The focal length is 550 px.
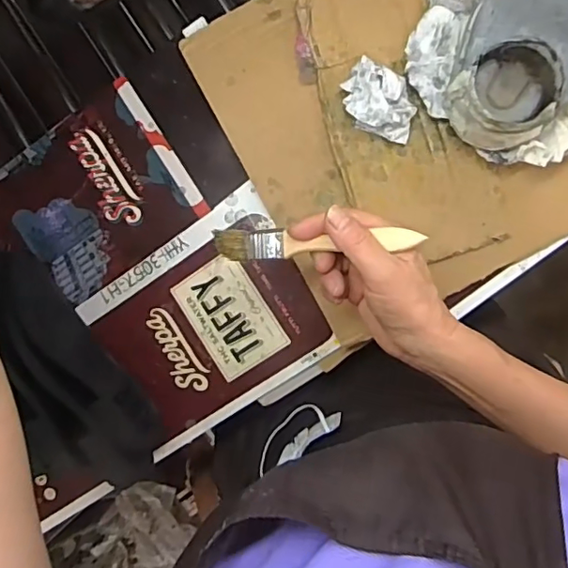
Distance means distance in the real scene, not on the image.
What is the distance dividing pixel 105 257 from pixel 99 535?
0.95m

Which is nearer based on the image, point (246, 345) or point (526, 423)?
point (526, 423)

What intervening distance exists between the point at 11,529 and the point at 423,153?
40.7cm

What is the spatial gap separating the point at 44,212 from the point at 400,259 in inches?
14.50

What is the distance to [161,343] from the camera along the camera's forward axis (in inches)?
20.97

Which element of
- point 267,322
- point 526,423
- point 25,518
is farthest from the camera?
point 267,322

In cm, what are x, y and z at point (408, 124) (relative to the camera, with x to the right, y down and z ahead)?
(10.6, -13.5, 46.6)

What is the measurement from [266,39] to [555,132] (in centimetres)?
26.1

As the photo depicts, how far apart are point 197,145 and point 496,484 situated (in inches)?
15.09

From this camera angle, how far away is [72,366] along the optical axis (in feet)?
1.78

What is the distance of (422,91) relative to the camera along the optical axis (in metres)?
0.46

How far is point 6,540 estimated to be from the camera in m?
0.27

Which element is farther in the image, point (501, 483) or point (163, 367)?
point (163, 367)

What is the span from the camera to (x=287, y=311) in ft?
1.67

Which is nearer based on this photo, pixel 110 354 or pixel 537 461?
pixel 537 461

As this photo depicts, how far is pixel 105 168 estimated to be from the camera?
0.54 meters

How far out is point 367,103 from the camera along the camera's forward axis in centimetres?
44.8

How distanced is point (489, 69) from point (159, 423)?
42.8 cm

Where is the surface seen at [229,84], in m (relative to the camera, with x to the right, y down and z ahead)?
(-0.050, -0.183, 0.499)

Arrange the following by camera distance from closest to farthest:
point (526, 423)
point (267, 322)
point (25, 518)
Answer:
1. point (25, 518)
2. point (526, 423)
3. point (267, 322)

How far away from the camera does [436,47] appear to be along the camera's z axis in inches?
18.23

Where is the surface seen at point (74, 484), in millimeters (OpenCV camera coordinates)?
(-210, 201, 547)

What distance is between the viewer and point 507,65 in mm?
448
